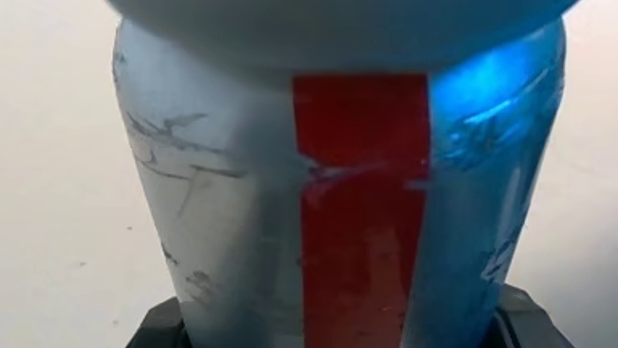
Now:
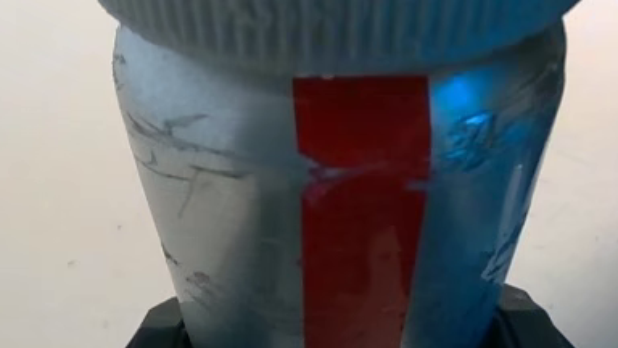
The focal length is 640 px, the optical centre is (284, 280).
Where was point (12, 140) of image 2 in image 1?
[22, 142]
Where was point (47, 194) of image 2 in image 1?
[57, 195]
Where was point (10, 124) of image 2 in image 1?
[21, 126]
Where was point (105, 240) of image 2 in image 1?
[113, 242]
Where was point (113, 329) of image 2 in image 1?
[120, 329]
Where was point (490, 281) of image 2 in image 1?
on the gripper
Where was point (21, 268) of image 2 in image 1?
[31, 268]
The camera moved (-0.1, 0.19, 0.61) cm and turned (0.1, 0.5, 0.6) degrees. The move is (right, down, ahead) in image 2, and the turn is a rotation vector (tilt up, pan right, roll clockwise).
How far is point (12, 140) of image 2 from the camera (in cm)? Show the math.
Same point in image 1: (22, 142)
Lens distortion: small
Corrected for the turn = (22, 142) rotated by (-0.1, -0.5, -0.6) degrees = (14, 145)
Shift in y = 145 - 140 = 5 px, too small to triangulate
Depth by eye ~ 36.2 cm
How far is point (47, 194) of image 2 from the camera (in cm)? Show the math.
Same point in image 1: (57, 195)
Lens distortion: small
Corrected for the turn = (57, 195) rotated by (-0.1, -0.5, -0.6) degrees = (50, 198)
Shift in y = 198 - 194 = 4 px, too small to triangulate
Depth by eye ~ 32.7 cm
